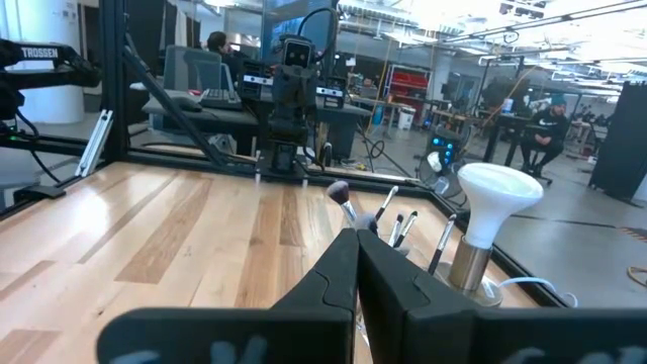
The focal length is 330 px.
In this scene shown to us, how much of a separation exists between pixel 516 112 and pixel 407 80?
60.71 inches

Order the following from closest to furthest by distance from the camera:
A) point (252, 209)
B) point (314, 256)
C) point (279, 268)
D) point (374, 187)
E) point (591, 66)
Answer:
point (279, 268)
point (314, 256)
point (252, 209)
point (374, 187)
point (591, 66)

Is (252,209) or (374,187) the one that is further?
(374,187)

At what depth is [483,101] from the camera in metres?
4.541

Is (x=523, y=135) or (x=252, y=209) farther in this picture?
(x=523, y=135)

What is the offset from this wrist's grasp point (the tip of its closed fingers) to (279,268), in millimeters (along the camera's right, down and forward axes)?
(-69, 92, 318)

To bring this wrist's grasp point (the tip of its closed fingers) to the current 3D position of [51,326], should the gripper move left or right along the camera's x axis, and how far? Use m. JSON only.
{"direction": "left", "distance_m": 0.251}

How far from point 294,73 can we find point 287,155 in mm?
237

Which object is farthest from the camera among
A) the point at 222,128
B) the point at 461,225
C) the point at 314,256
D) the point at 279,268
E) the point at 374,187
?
the point at 222,128

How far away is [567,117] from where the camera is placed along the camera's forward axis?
4435 millimetres

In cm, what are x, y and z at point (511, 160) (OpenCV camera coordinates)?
(262.4, -33.0, 458.1)

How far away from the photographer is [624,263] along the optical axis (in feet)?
9.090

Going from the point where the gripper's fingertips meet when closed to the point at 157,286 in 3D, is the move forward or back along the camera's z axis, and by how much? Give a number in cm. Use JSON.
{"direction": "forward", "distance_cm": 24.8}

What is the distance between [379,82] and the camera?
465.3 centimetres

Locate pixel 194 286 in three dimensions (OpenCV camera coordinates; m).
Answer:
(-0.145, 0.115, 0.367)

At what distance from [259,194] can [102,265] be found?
12.41 inches

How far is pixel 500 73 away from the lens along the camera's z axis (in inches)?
176.80

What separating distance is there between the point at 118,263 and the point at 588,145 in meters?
5.712

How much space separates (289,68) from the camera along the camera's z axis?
0.553 meters

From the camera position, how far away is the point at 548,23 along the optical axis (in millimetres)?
4286

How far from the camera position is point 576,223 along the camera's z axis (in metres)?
3.533

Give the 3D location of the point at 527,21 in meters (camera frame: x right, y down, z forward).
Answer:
(2.701, -2.154, 4.321)

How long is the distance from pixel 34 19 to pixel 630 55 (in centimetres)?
677.6

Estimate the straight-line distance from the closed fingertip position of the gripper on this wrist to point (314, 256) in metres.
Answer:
0.371

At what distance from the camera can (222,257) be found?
1.407ft

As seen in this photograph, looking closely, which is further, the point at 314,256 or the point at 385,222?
the point at 385,222

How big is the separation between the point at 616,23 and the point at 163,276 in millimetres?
5808
